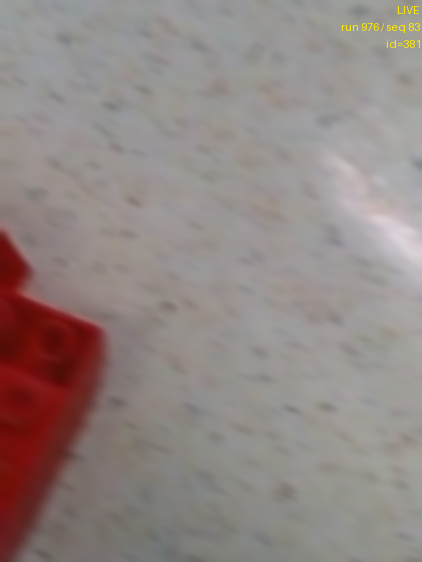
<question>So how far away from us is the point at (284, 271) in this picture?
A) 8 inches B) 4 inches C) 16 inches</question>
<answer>A)</answer>
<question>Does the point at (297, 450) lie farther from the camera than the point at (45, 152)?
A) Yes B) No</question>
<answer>B)</answer>
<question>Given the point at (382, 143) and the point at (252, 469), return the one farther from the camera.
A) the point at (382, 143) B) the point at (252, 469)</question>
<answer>A)</answer>
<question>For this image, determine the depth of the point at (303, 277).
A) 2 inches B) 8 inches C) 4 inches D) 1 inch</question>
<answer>B)</answer>
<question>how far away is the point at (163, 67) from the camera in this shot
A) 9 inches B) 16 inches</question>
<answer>A)</answer>
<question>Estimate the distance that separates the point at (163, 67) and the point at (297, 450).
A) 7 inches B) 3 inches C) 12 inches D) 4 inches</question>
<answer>D)</answer>
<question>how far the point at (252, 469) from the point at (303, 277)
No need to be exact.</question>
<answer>2 inches.</answer>
